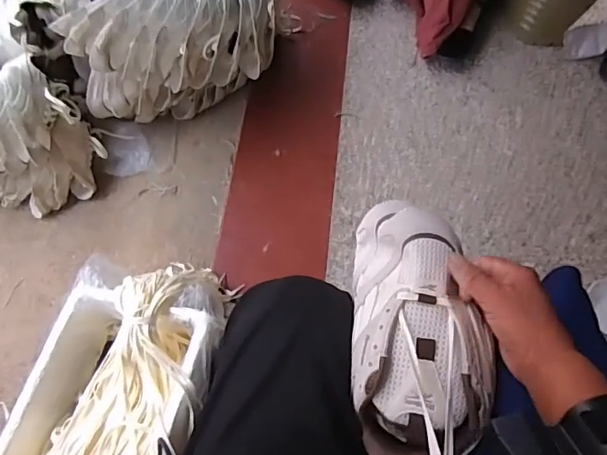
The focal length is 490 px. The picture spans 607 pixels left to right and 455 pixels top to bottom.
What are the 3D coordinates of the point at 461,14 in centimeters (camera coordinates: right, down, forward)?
(34.3, -46.4, 107.9)

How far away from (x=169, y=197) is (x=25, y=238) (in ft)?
1.091

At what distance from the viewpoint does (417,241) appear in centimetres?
43.8

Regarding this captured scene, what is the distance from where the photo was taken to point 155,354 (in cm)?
69.2

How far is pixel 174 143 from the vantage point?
1081 mm

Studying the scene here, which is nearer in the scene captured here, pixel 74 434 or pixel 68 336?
pixel 74 434

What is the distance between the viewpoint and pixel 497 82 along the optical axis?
3.701 feet

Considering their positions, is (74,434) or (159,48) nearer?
(74,434)

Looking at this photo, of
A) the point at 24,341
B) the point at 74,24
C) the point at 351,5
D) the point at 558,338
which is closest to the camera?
the point at 558,338

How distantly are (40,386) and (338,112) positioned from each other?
777 mm

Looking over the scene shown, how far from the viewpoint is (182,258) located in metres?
0.959

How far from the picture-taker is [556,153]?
1036 mm

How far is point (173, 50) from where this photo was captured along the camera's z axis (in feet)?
2.866

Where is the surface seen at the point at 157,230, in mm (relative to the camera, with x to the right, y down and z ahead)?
(-306, 7, 1000)

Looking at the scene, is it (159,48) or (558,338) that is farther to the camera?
(159,48)

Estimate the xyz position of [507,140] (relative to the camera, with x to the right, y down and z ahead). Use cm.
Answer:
(42.9, -18.4, 105.0)

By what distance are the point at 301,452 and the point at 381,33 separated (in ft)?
3.441

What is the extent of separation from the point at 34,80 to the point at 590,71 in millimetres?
1179

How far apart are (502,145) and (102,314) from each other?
85.5 cm

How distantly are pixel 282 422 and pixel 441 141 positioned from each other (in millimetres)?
800

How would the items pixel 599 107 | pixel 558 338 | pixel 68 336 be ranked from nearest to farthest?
pixel 558 338, pixel 68 336, pixel 599 107

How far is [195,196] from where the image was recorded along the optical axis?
1.013m

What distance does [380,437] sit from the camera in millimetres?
422
